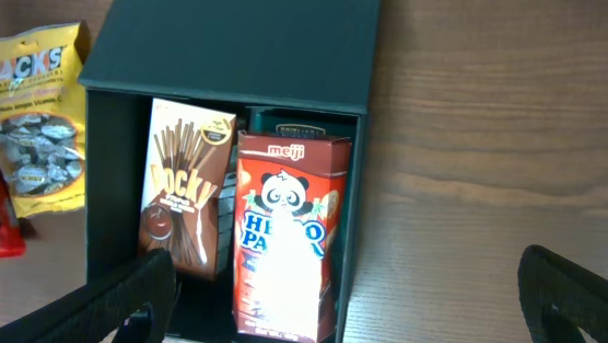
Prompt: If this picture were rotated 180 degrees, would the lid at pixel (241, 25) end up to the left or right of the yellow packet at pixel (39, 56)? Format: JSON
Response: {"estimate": "left"}

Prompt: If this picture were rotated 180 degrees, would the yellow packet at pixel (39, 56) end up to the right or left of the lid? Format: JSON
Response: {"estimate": "right"}

